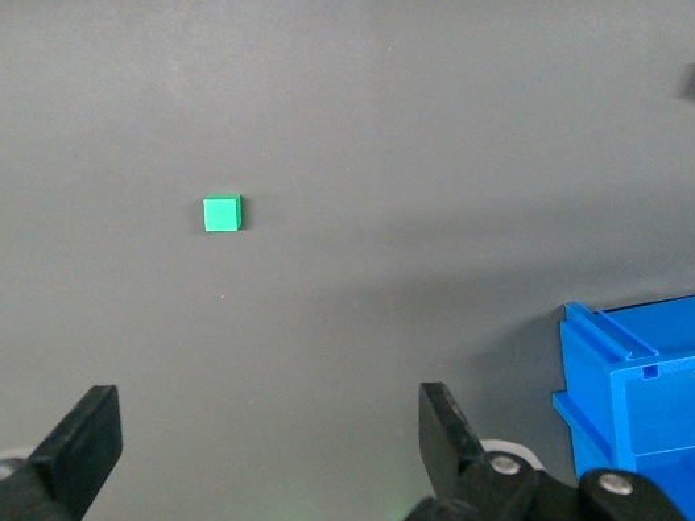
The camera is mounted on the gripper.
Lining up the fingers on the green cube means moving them 3 inches left and 2 inches up.
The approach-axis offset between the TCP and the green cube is 16 inches.
